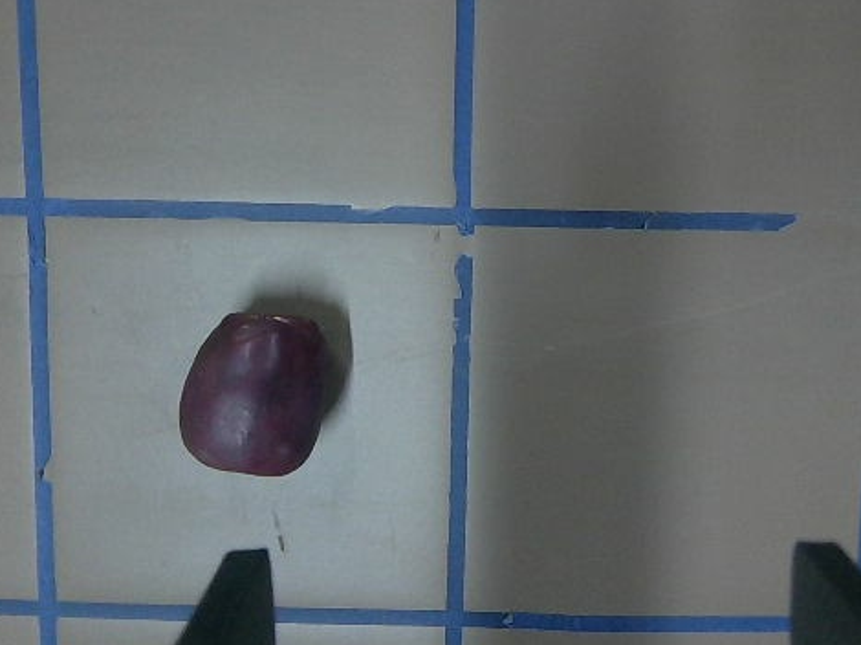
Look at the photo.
Forward distance along the approach axis, fingertips to the purple apple at column 255, row 391?
Options: 7 centimetres | 26 centimetres | 13 centimetres
-> 26 centimetres
what sideways move puts the gripper in line with the purple apple at column 255, row 391?
Options: 12 centimetres to the right | 12 centimetres to the left
-> 12 centimetres to the left
